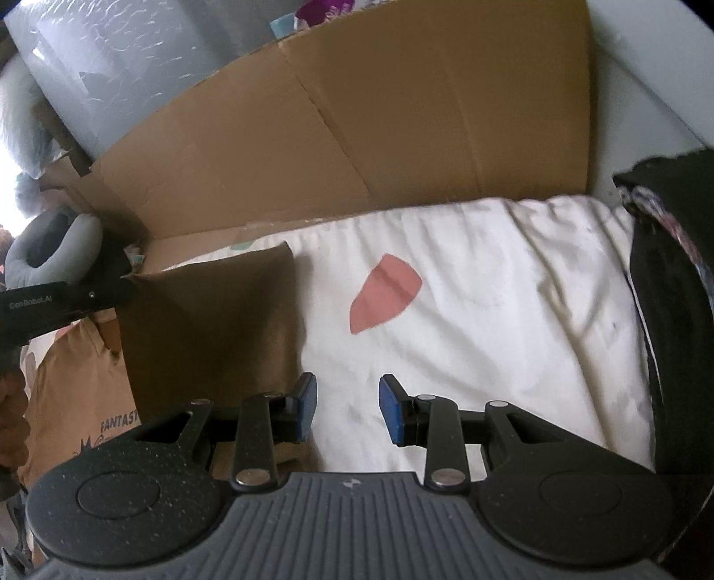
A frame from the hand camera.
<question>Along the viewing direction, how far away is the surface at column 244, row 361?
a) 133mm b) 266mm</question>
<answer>b</answer>
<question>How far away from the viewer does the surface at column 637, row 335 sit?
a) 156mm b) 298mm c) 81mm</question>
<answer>a</answer>
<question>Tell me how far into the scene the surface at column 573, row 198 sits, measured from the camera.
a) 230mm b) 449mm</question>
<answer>a</answer>
